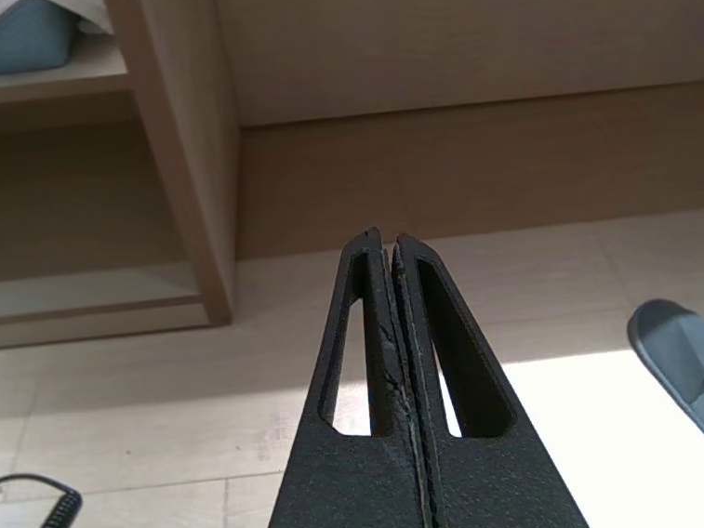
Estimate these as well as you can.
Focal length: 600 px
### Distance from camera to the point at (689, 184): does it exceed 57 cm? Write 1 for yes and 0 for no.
1

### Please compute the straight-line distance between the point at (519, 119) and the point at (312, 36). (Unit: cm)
45.2 cm

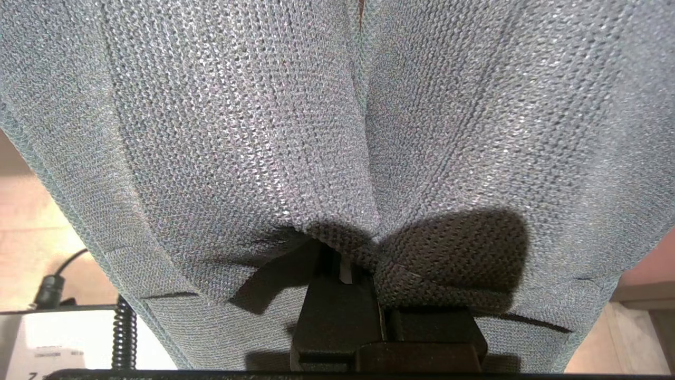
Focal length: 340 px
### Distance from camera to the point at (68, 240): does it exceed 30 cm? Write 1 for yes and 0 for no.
1

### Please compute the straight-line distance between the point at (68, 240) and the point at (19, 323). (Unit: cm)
33.3 cm

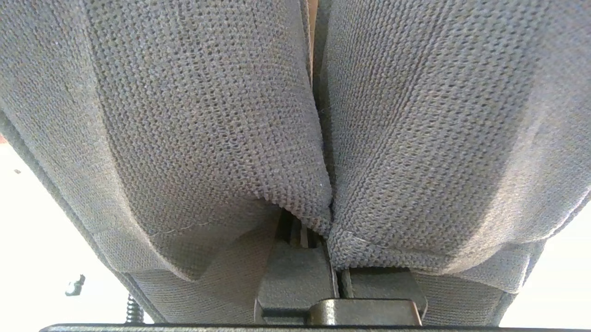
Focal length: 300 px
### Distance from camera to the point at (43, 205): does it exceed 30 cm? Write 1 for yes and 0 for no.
1

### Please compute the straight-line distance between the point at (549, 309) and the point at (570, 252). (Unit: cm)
15.4 cm

